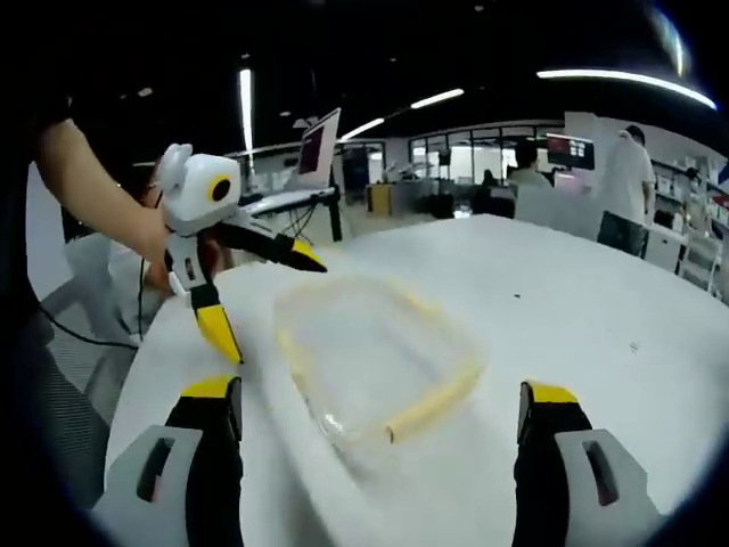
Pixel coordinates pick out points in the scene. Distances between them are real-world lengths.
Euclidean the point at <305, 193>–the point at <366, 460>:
0.680 m.
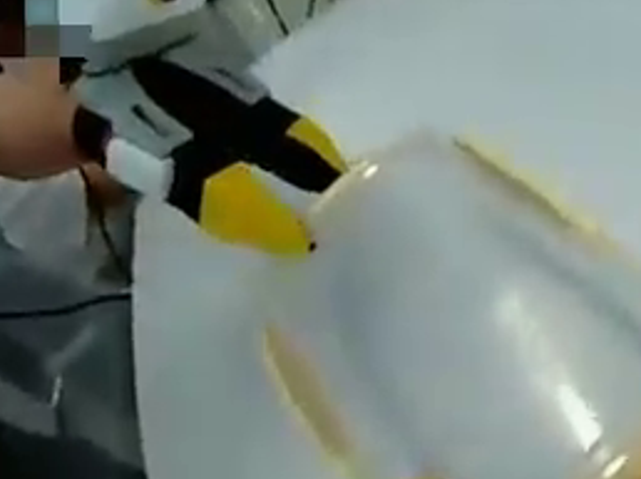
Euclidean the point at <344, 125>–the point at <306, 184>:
0.188 m.
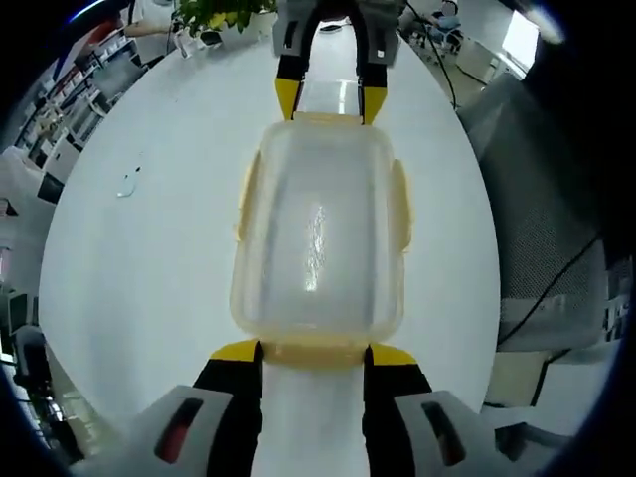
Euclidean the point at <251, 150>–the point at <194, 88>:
0.332 m.
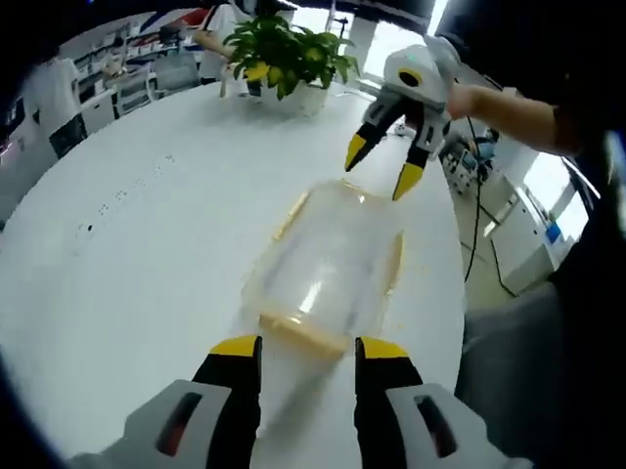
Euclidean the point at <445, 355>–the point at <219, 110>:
0.782 m.
